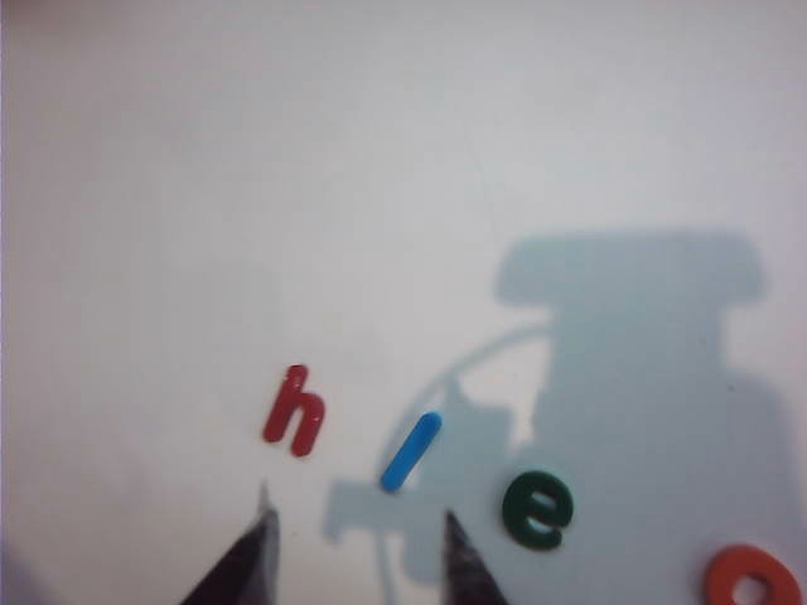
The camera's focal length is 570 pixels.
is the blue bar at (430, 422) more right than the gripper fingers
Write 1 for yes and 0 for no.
1
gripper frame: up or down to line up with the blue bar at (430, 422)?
down
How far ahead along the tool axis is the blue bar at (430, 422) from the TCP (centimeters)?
9.0
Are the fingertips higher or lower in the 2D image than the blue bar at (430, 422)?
lower
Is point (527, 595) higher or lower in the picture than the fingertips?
lower
